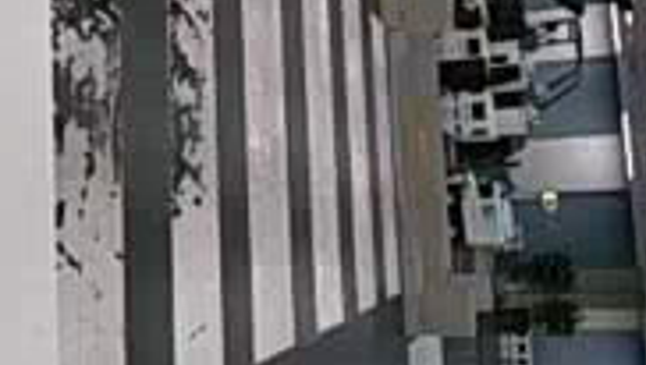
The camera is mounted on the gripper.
**19 ft: is the point at 417,97 farther than that from the camera? True or false?**
true

**5.5 ft: is the point at 253,352 farther than that from the camera? True or false?**
true

**10 ft: is the point at 126,267 farther than that from the camera? True or false?**
false

**36 ft: is the point at 406,267 farther than that from the camera? True or false?**
false

